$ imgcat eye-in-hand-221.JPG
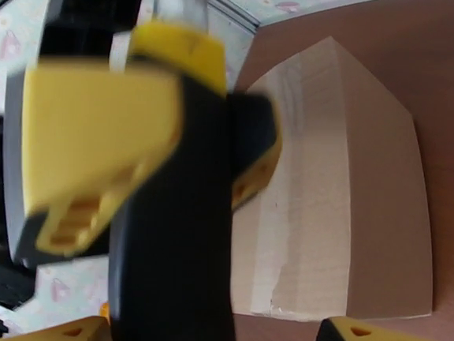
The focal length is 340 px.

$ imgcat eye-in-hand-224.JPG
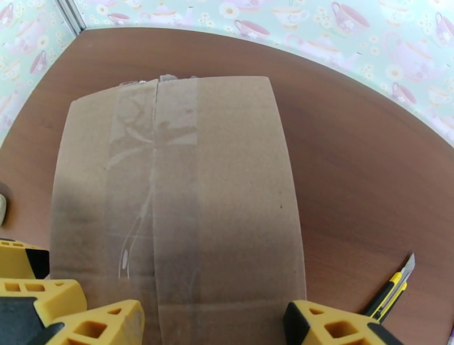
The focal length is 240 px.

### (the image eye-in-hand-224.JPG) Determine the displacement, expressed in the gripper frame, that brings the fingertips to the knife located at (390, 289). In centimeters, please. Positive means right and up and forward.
[+21.6, -12.7, +7.9]

